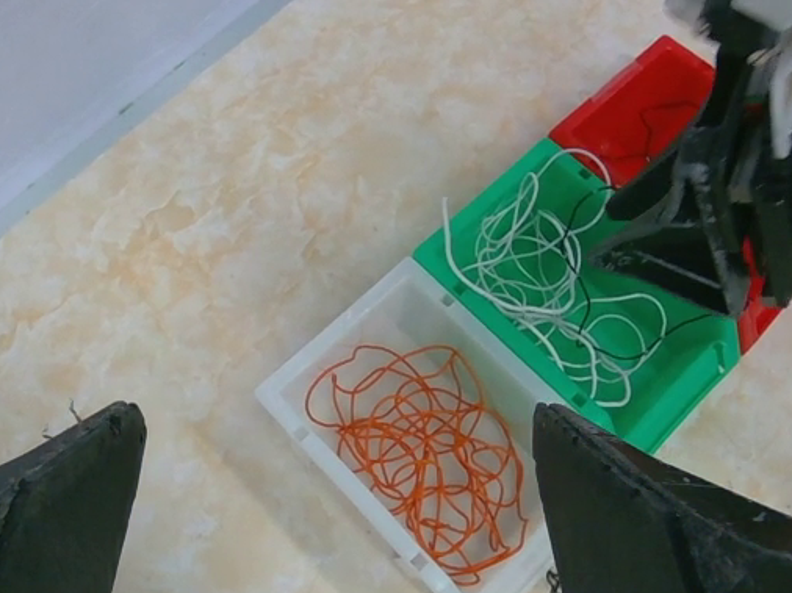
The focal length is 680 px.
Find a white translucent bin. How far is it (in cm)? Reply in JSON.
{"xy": [404, 318], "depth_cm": 40.4}
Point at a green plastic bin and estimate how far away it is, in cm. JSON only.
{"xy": [695, 357], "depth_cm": 40.5}
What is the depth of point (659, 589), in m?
0.089
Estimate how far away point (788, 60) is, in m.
0.216
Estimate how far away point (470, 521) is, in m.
0.412
